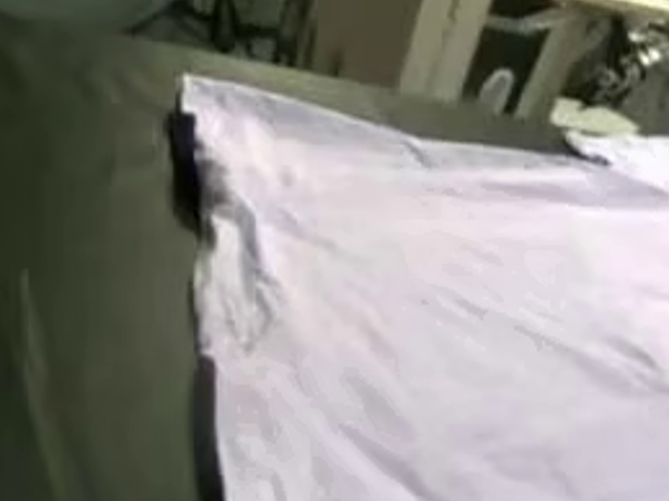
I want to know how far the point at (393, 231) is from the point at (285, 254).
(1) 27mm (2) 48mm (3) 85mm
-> 3
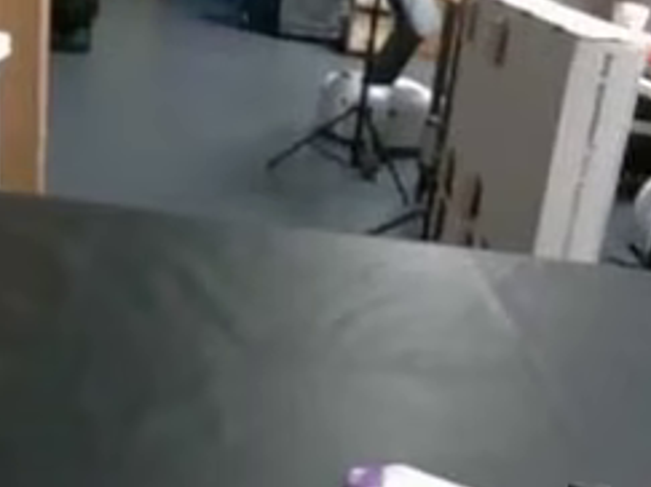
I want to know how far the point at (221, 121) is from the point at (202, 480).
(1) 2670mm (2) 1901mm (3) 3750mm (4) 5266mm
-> 3
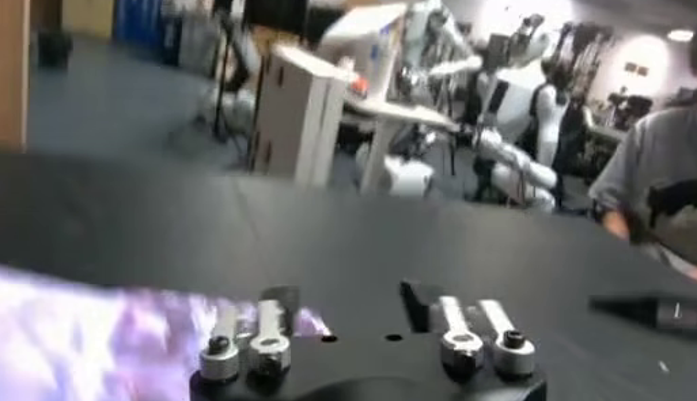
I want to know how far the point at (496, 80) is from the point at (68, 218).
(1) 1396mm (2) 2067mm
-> 2
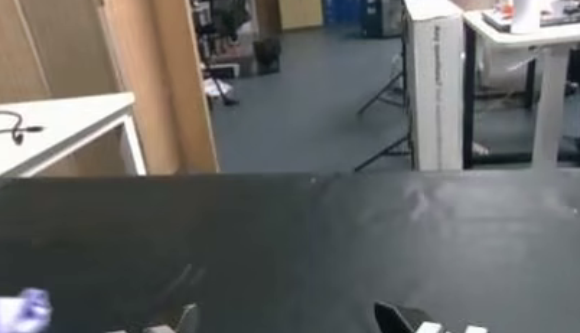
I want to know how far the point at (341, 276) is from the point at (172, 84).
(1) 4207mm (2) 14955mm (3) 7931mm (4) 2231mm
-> 4
